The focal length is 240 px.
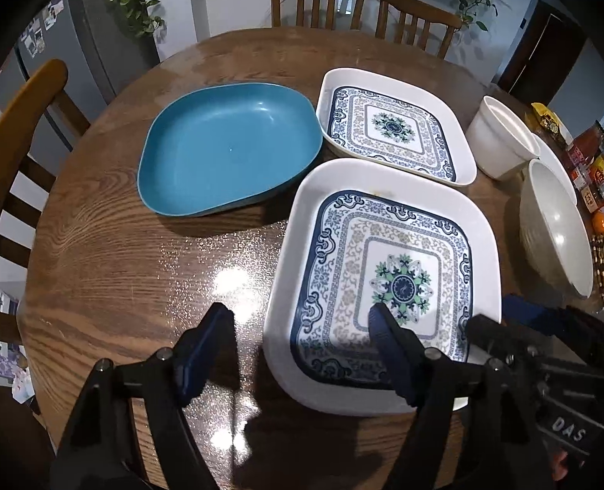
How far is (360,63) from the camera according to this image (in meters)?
0.26

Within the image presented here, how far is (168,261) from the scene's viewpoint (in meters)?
0.13

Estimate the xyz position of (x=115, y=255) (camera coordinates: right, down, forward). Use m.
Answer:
(-0.133, 0.008, 0.129)

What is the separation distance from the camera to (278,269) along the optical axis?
116 millimetres

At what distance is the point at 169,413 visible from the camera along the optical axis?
0.04m

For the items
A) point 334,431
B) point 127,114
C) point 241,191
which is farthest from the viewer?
point 127,114

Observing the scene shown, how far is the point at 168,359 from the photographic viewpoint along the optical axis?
65 millimetres

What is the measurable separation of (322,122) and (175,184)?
0.404 ft

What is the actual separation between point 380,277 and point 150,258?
14.6 cm

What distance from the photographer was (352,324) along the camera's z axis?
0.12 meters

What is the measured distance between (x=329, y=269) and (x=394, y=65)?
35.2 cm

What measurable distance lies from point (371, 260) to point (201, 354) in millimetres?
106

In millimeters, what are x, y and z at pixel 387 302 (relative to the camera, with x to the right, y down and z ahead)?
(49, 33, 128)

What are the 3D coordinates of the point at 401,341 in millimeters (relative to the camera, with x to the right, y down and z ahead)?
(40, 38, 82)

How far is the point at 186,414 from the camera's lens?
3.78 inches

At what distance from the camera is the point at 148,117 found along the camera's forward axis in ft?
0.62

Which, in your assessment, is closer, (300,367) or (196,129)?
(300,367)

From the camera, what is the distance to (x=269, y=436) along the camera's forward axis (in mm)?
96

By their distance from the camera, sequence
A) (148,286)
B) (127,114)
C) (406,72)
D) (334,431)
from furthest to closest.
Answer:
1. (406,72)
2. (127,114)
3. (148,286)
4. (334,431)

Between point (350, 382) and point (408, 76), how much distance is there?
0.38 m

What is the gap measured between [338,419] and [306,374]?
3.4 cm

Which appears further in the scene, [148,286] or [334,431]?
[148,286]
